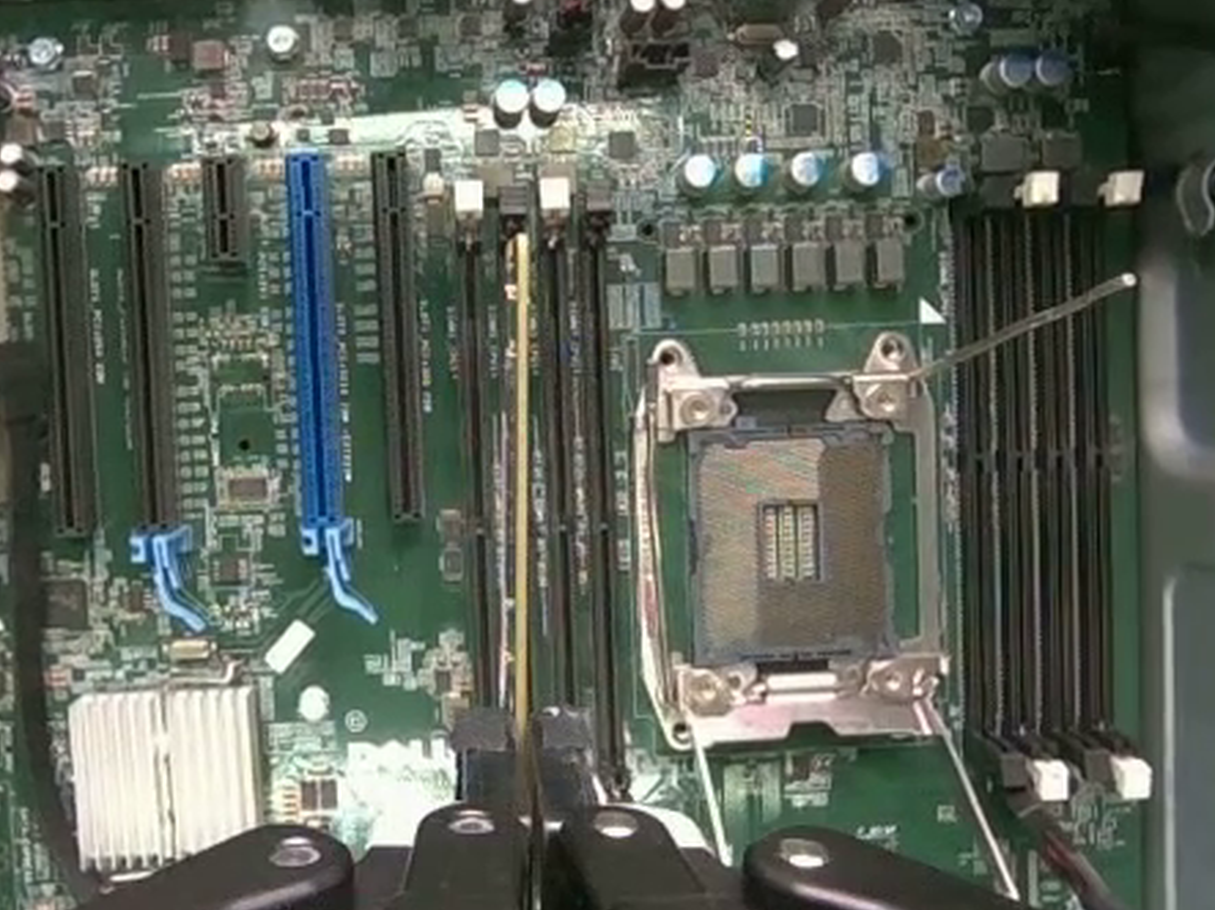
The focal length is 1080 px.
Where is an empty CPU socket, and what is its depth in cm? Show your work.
Location: (791, 544)
Edges: (789, 435), (794, 657)
Size in pixels = √((794 - 789)² + (657 - 435)²) = 222 px
Physical size ≈ 5.6 cm
Distance from the camera = focal length × physical size / size in pixels = 1080 × 5.6 / 222 = 27.2 cm
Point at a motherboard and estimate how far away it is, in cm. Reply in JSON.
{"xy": [239, 434], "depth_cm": 26.9}
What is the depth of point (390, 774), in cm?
27.2
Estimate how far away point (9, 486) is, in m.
0.256
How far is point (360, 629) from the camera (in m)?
0.271
